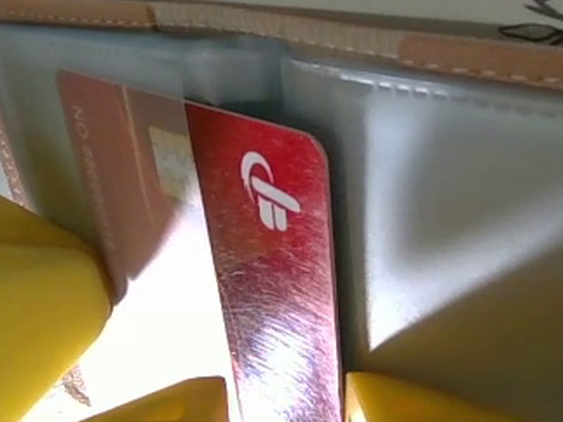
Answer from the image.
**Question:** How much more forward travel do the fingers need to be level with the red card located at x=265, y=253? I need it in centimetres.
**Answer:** Approximately 0.9 cm.

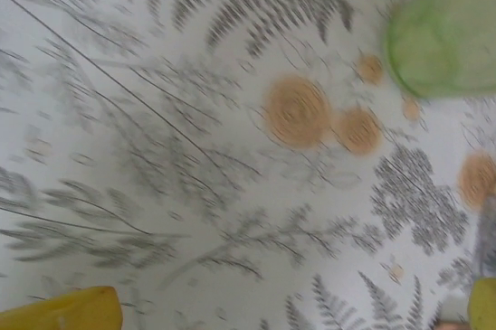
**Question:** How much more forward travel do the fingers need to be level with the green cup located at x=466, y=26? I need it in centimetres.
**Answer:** Approximately 9.9 cm.

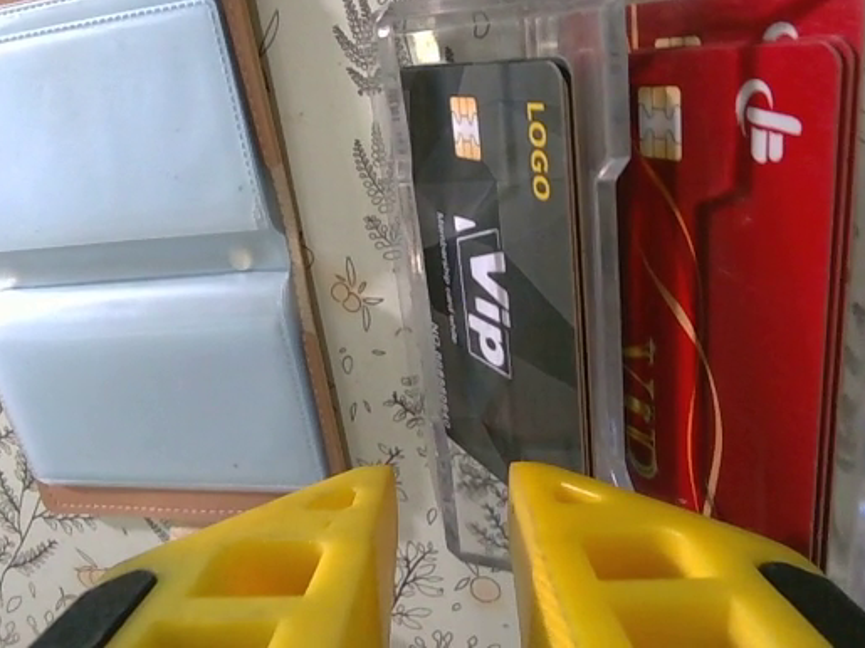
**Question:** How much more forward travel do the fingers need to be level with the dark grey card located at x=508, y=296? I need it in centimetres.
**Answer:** Approximately 3.4 cm.

